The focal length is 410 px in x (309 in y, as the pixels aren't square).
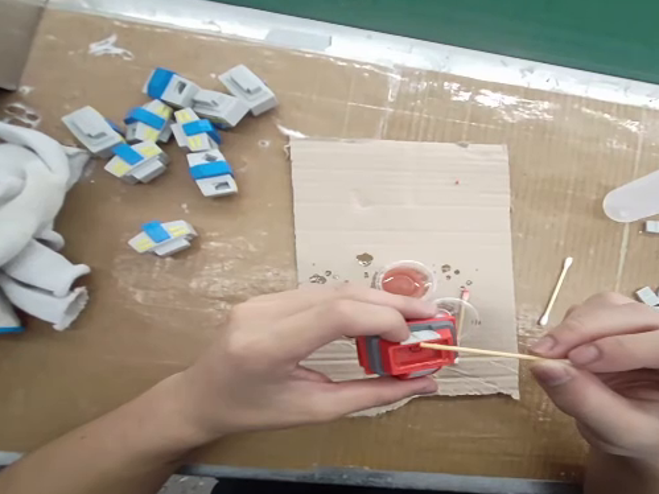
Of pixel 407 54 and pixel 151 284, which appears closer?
pixel 151 284

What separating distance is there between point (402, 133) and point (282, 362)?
9.51 inches

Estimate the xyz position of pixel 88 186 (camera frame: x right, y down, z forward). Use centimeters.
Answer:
(-15.6, -4.9, 31.6)

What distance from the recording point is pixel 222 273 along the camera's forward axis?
0.983 feet

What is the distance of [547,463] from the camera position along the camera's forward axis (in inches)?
9.99

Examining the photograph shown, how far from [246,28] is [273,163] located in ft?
0.43

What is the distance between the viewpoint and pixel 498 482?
25.5cm

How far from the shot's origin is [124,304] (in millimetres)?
298

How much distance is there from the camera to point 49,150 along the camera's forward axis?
0.29 m

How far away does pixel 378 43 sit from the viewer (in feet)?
1.10

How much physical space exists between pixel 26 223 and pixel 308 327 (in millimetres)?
198

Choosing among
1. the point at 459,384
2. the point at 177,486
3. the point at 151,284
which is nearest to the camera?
the point at 459,384

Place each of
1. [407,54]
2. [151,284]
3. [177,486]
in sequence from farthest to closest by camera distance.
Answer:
1. [177,486]
2. [407,54]
3. [151,284]

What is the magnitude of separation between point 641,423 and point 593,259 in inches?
7.53

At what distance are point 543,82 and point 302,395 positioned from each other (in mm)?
343

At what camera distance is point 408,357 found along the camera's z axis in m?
0.18

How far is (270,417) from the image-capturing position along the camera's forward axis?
0.578ft

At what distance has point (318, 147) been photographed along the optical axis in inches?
12.23

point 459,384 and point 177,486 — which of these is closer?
point 459,384

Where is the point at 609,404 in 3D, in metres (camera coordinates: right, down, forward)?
(0.104, 0.077, 0.130)

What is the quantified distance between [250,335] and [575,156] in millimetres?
296

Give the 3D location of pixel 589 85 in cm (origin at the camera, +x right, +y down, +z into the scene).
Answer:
(20.6, -16.7, 32.5)
